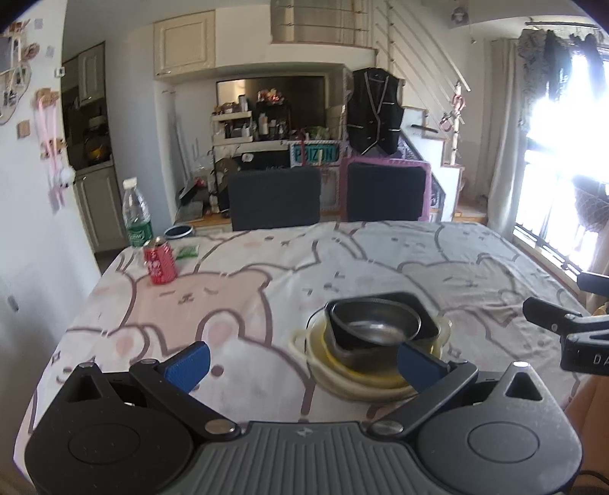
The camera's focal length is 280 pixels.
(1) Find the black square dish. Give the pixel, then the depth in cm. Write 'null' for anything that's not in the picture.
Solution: (414, 304), 37 centimeters
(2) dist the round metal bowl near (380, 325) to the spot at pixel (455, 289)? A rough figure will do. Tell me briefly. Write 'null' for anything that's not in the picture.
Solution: Somewhere around 31 centimeters.
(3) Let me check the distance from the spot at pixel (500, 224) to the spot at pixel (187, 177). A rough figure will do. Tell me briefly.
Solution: They're about 327 centimeters apart.
